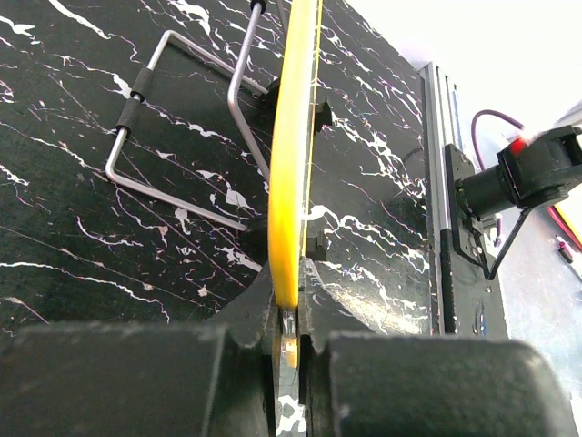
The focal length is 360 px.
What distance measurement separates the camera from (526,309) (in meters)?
0.534

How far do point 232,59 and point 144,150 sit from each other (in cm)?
14.5

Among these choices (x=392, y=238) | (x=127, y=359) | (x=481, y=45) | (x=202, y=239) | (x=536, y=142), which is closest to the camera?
(x=127, y=359)

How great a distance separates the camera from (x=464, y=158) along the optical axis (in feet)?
1.855

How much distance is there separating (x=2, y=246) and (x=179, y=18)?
24.0 centimetres

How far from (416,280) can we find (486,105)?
56.2 centimetres

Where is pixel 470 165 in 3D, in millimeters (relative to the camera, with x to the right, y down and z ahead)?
(294, -93, 581)

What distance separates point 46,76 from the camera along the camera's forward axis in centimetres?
22.4

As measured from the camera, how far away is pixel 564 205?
778mm

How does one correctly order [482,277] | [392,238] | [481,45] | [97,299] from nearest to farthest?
1. [97,299]
2. [392,238]
3. [482,277]
4. [481,45]

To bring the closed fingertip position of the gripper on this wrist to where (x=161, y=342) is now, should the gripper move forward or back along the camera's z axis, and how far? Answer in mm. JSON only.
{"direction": "back", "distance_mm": 114}

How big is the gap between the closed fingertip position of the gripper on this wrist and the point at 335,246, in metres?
0.186

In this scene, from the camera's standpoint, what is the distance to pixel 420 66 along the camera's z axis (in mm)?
681

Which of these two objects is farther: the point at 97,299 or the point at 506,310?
the point at 506,310

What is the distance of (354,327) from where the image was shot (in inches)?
3.39

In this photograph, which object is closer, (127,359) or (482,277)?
(127,359)

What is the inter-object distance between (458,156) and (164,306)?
0.508 m

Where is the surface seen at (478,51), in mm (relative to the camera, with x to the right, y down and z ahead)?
(346, -316, 652)

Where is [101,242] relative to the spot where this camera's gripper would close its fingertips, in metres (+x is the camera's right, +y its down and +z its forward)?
(-0.112, -0.007, 0.061)

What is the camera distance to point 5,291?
17.5cm

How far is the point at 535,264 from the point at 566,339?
130mm

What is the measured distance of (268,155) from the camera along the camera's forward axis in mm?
319

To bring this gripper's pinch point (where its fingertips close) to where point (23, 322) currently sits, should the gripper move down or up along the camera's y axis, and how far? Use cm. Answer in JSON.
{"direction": "down", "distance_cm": 3.1}

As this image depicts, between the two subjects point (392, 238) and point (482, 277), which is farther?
point (482, 277)

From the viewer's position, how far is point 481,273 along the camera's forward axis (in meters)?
0.478

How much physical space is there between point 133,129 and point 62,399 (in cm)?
25.0

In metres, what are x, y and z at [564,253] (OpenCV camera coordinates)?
(0.567, 0.066, 0.730)
